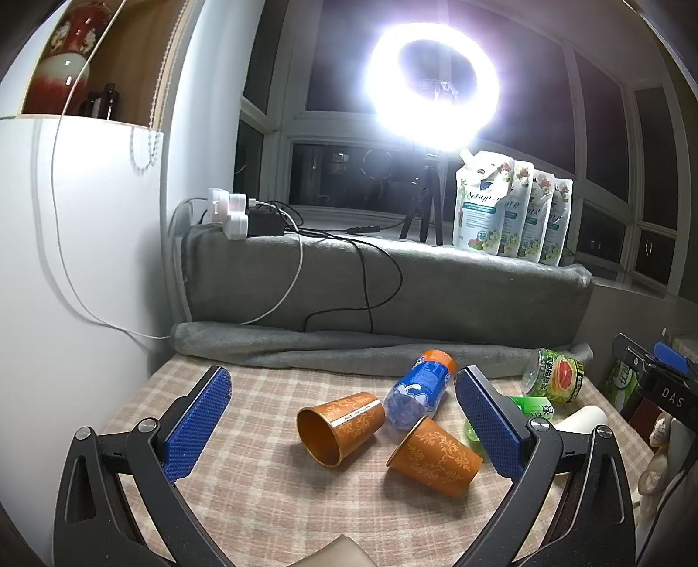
closest to lens, the spot at pixel (275,72) or the spot at pixel (464,374):
spot at pixel (464,374)
the spot at pixel (456,137) camera depth (inches):
17
estimated 3D distance, the spot at pixel (464,374) to the spot at pixel (275,72) (inches):
52
greater camera distance (the spot at pixel (247,151), the spot at pixel (254,287)):
spot at pixel (247,151)
